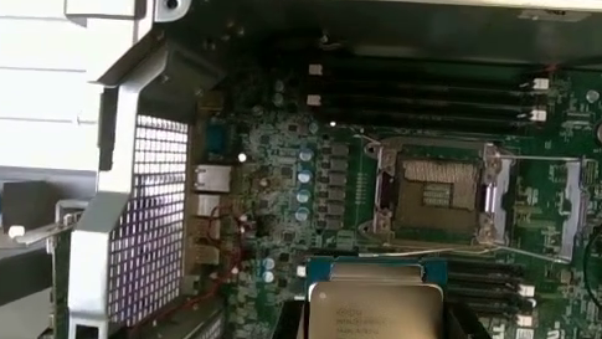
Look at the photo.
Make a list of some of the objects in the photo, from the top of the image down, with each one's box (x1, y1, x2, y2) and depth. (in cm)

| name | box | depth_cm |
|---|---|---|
| black memory slot | [313, 56, 535, 92] | 33.6 |
| black memory slot | [305, 76, 536, 106] | 34.0 |
| black memory slot | [319, 91, 532, 119] | 34.2 |
| black memory slot | [314, 108, 535, 135] | 33.8 |
| black memory slot | [447, 258, 525, 281] | 34.0 |
| black memory slot | [448, 271, 519, 293] | 33.7 |
| black memory slot | [447, 284, 520, 303] | 33.6 |
| black memory slot | [447, 288, 534, 315] | 33.3 |
| black memory slot | [456, 299, 519, 319] | 33.9 |

